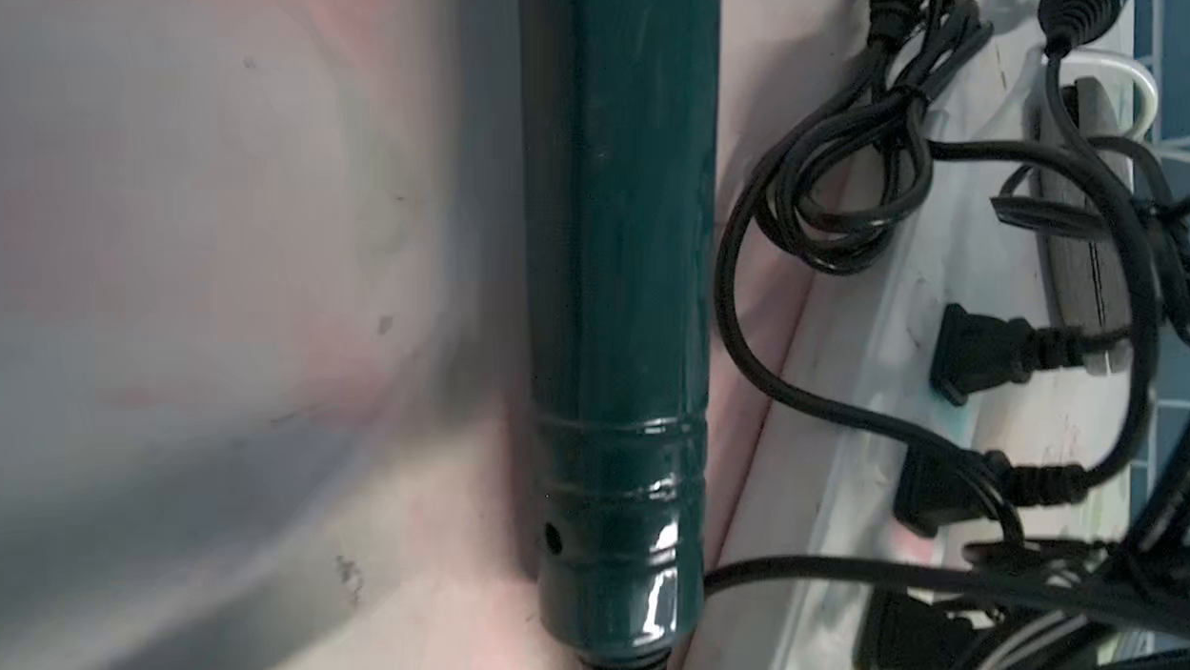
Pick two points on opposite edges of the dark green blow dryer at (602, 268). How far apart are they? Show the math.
Real size ≈ 3.3 cm
Opposite edges: (527, 268), (709, 268)
Size in pixels = 709 - 527 = 182 px
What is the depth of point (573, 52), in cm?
10.4
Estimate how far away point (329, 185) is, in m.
0.104
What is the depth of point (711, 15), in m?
0.111
